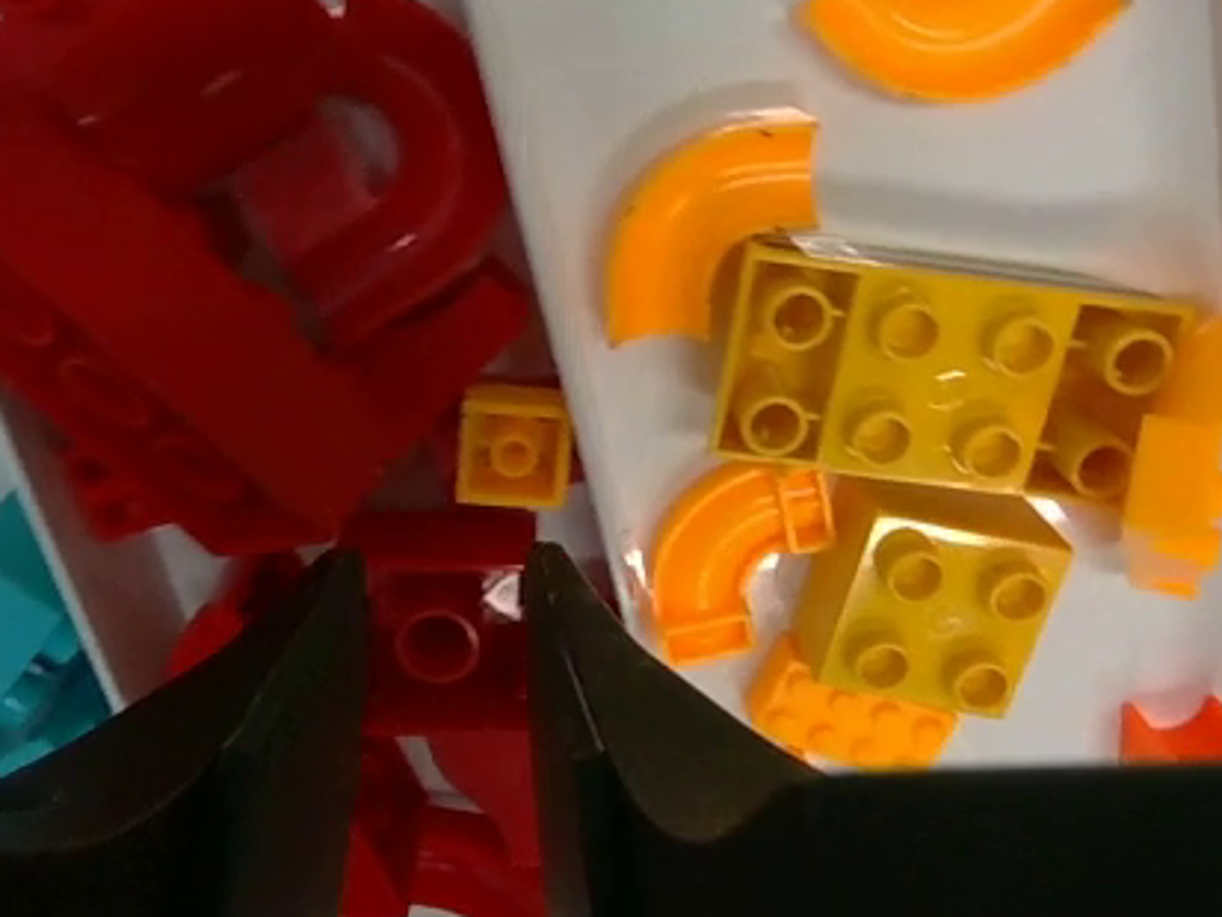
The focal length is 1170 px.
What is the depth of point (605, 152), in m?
0.177
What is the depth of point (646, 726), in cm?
8.7
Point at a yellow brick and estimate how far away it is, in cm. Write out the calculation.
Pixel: (924, 610)
Edge pixels: (813, 567), (1047, 619)
Apparent size = √((1047 − 813)² + (619 − 567)²) = 240 px
Physical size ≈ 3.5 cm
Depth = focal length × physical size / apparent size = 1170 × 3.5 / 240 = 17.1 cm
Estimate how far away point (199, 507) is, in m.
0.164
